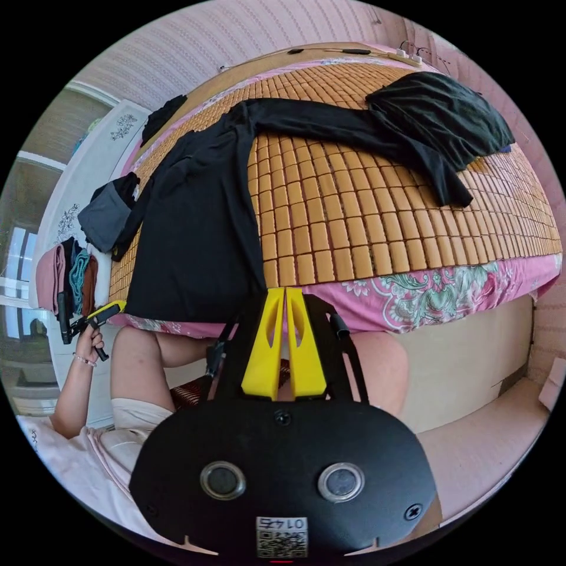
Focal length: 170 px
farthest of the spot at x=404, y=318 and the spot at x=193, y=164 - The spot at x=193, y=164
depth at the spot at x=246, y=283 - 226 millimeters
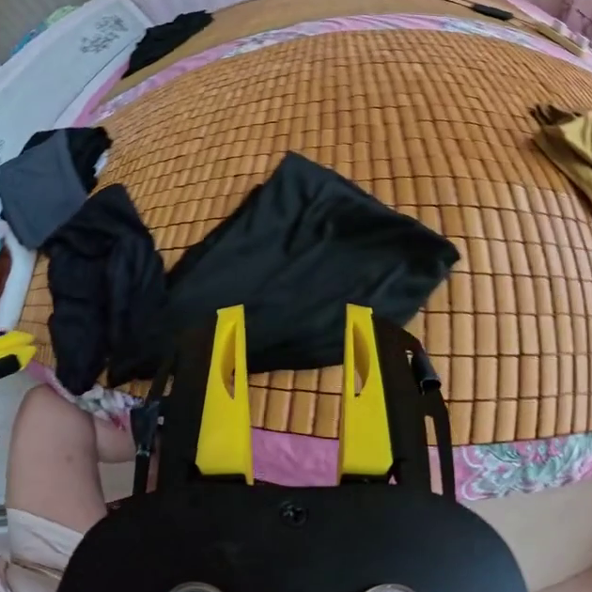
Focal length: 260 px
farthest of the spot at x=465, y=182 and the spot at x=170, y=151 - The spot at x=170, y=151
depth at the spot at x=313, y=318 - 239 millimeters
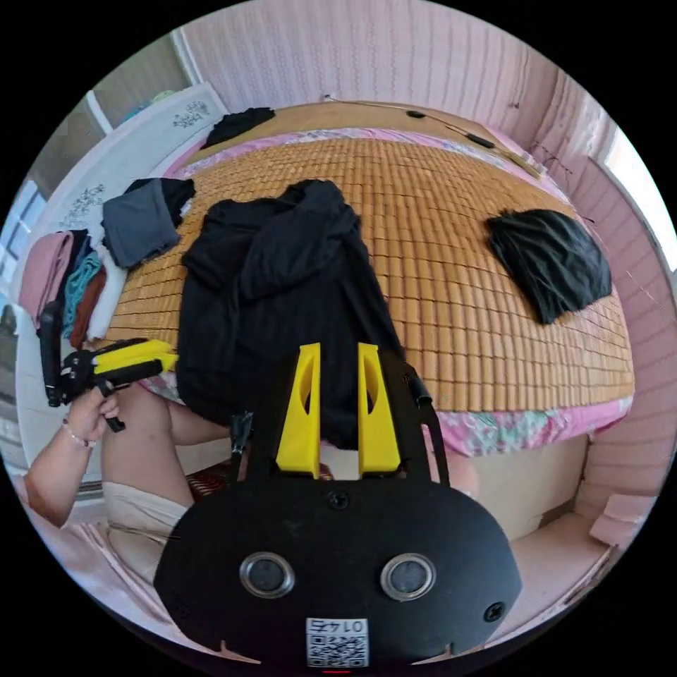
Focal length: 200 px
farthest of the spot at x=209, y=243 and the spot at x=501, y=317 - The spot at x=209, y=243
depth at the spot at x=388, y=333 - 252 millimeters
